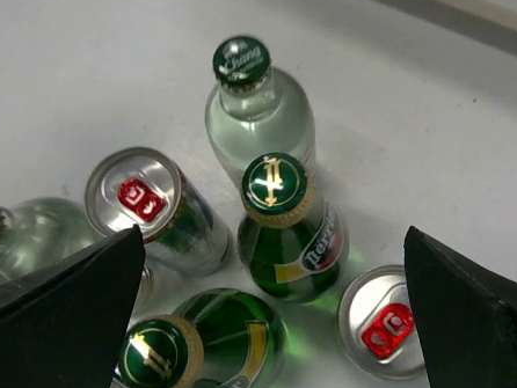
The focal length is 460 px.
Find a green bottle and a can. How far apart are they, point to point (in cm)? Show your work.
Green bottle: pixel (215, 352), depth: about 19.2 cm
Can: pixel (379, 338), depth: about 20.2 cm
Gap in the image plane: about 7.2 cm
Depth gap = 20.2 - 19.2 = 1.0 cm
Straight-line distance = sqrt(gap in the image plane^2 + depth gap^2) = sqrt(7.2^2 + 1.0^2) = 7.3 cm
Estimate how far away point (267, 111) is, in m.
0.240
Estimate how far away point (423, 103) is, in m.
0.379
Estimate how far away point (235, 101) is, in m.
0.226
